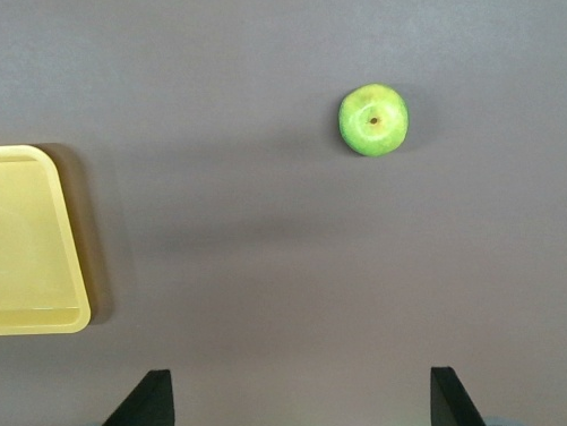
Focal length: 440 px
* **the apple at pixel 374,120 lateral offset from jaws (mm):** right 61
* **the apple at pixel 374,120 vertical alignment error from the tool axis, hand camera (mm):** up 127
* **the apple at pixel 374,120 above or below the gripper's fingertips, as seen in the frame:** above
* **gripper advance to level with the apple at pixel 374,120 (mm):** 327
